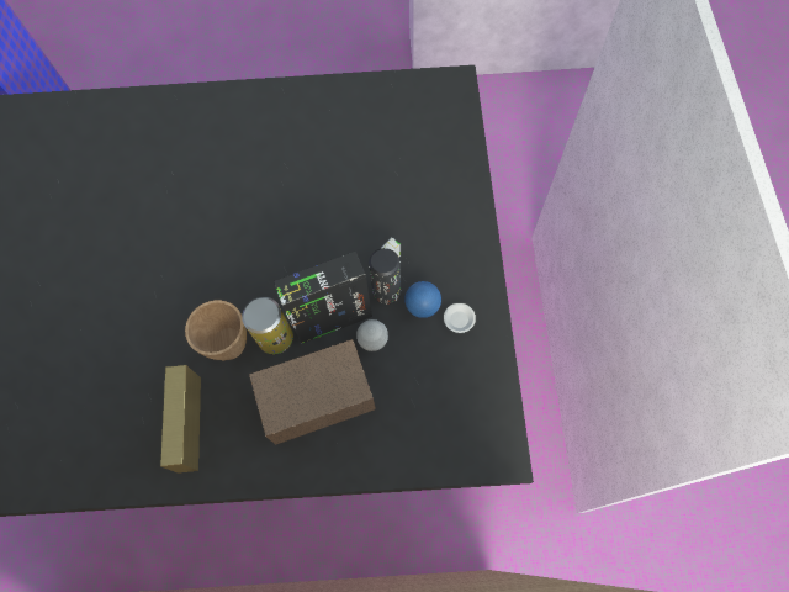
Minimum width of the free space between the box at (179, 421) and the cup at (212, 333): 28 millimeters
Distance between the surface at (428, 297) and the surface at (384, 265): 108 millimeters
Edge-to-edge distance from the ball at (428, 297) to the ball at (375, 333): 53 millimeters
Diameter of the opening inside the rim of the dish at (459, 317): 51 millimeters
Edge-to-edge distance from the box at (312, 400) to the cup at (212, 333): 54 millimeters
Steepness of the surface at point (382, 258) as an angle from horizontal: 1 degree
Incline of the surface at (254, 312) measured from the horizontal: 0 degrees
